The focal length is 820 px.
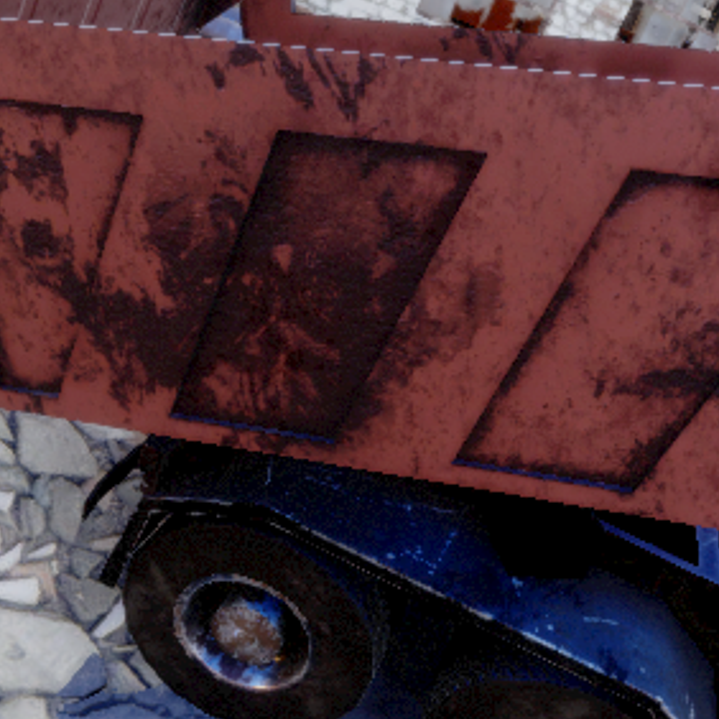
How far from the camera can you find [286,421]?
10.5 feet

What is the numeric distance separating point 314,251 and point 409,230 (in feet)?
1.15

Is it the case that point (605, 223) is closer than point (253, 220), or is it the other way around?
point (605, 223)

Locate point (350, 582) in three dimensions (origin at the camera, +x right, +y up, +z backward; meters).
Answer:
(-0.02, -1.01, -3.69)

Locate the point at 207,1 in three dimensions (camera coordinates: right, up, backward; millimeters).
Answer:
(-944, 2344, -5743)

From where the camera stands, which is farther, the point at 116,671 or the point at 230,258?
the point at 116,671

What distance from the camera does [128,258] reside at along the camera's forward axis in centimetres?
311

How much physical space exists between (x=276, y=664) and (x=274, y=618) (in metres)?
0.42

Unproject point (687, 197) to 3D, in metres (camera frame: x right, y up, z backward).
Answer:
(1.01, 0.49, -2.39)

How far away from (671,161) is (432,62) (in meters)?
0.77

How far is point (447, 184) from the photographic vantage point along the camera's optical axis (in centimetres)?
264

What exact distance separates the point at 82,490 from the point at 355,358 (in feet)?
9.02

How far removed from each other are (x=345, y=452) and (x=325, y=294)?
613mm

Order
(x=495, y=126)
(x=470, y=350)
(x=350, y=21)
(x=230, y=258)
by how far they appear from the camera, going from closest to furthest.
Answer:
(x=495, y=126), (x=470, y=350), (x=230, y=258), (x=350, y=21)

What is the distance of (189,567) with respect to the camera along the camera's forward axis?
153 inches

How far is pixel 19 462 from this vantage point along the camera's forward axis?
16.3 ft

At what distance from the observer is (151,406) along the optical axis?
3.34 m

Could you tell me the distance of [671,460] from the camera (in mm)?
2688

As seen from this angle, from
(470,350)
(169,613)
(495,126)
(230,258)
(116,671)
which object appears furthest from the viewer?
(116,671)

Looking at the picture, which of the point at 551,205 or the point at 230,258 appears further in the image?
the point at 230,258

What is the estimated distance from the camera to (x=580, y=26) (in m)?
17.5

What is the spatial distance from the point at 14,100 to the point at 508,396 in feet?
6.45

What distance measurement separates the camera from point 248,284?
119 inches
